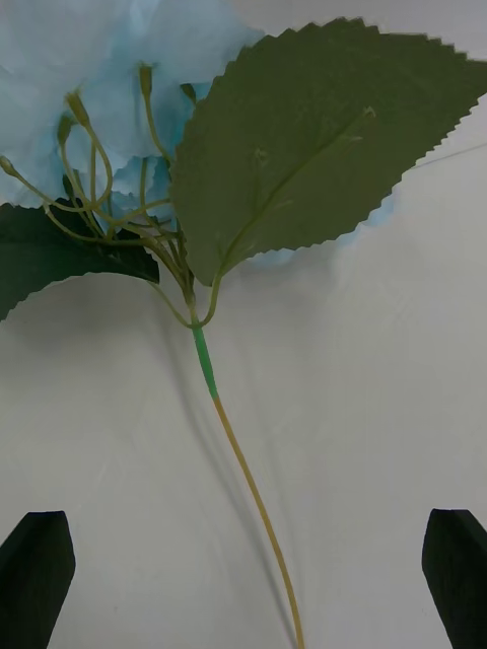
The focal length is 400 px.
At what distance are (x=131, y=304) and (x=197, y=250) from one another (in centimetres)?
5.9

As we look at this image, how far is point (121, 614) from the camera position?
184 mm

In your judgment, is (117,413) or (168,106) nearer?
(168,106)

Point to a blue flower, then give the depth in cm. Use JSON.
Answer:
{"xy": [208, 365], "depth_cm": 19.4}

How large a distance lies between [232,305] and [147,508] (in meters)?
0.105

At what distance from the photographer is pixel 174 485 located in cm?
19.0

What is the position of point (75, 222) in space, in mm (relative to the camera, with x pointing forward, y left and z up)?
(171, 70, 45)

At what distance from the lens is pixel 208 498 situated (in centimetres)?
19.0

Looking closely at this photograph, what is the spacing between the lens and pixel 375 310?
0.658 feet

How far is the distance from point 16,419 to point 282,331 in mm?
134

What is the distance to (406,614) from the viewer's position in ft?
0.626

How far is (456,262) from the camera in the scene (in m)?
0.205

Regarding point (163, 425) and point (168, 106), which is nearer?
point (168, 106)

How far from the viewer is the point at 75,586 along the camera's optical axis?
18.4 cm

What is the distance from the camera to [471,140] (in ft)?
0.689

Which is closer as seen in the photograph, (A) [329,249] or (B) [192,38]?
(B) [192,38]

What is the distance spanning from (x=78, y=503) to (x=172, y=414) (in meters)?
0.061

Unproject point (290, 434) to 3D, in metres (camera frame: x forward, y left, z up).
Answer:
(0.194, -0.025, -0.053)
